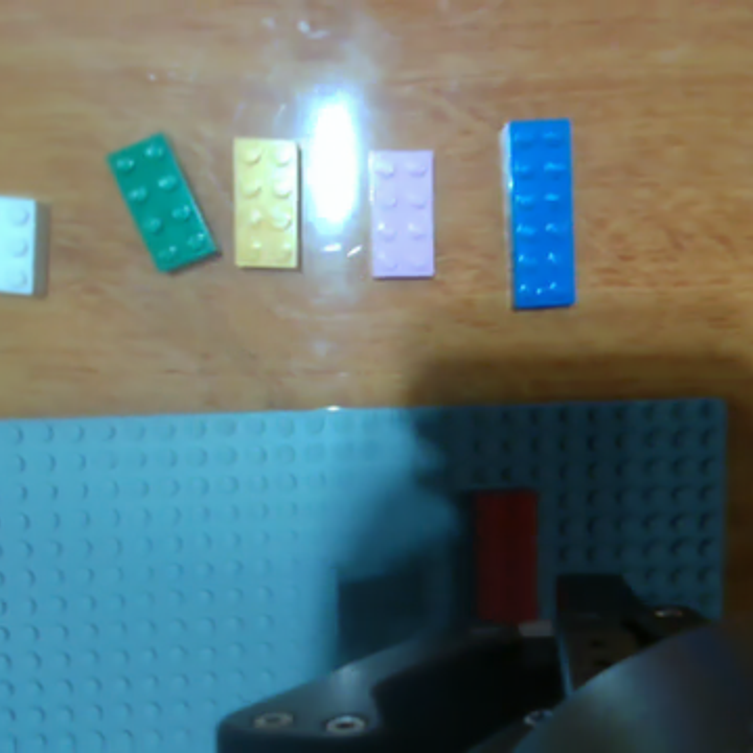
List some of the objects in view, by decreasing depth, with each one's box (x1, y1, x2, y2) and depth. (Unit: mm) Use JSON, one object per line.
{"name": "blue lego brick", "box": [502, 119, 575, 310], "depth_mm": 247}
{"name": "yellow lego brick", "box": [234, 138, 299, 268], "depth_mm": 244}
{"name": "lime green lego brick", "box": [109, 134, 218, 272], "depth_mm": 243}

